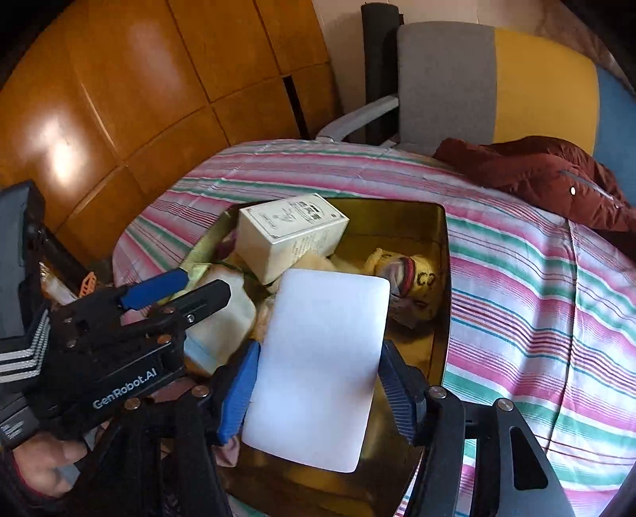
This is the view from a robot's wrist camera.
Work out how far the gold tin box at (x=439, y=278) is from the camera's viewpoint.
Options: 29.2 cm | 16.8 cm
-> 16.8 cm
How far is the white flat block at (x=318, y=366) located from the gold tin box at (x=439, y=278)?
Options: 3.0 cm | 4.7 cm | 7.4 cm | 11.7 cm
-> 11.7 cm
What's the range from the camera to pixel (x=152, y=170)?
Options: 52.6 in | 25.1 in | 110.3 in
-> 25.1 in
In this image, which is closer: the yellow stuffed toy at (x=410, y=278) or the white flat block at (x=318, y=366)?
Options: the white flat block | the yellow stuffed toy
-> the white flat block
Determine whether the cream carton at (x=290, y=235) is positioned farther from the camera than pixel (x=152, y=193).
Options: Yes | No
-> No
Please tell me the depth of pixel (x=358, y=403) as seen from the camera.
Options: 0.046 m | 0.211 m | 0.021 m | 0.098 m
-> 0.098 m
